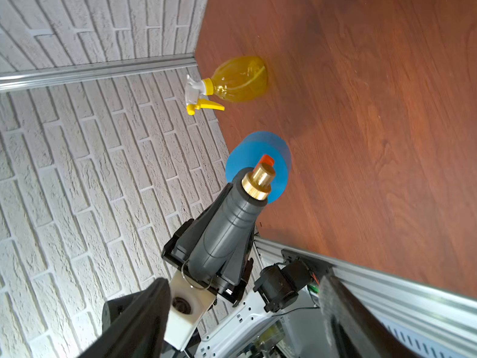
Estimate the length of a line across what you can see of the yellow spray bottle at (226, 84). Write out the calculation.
Real size ≈ 19.4 cm
Endpoints: (185, 100), (266, 70)
Size in the image = √((266 − 185)² + (100 − 70)²) = 86 px
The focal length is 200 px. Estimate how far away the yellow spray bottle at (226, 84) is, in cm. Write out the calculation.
Depth = focal length × real size ÷ size in the image = 200 × 19.4 ÷ 86 = 45.1 cm
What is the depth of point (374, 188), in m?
0.330
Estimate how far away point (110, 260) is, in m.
0.654
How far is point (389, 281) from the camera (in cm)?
35.9
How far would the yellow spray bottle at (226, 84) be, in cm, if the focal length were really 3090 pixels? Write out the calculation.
Depth = focal length × real size ÷ size in the image = 3090 × 19.4 ÷ 86 = 697.0 cm
